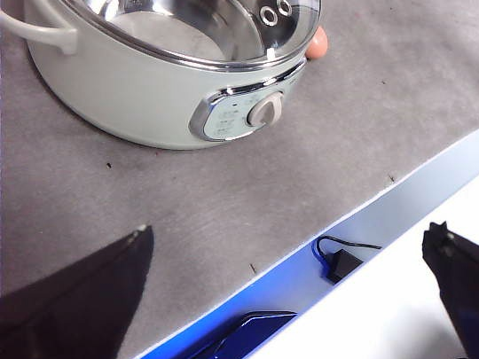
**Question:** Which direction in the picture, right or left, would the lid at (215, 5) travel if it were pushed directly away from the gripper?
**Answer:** Left

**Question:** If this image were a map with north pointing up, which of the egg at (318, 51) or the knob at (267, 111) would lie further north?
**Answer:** The egg

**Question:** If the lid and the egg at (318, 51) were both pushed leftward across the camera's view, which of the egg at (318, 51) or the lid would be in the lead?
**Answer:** The lid

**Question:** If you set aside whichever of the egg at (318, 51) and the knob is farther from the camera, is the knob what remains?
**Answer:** Yes

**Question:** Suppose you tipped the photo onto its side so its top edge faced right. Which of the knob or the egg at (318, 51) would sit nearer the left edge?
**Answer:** The knob

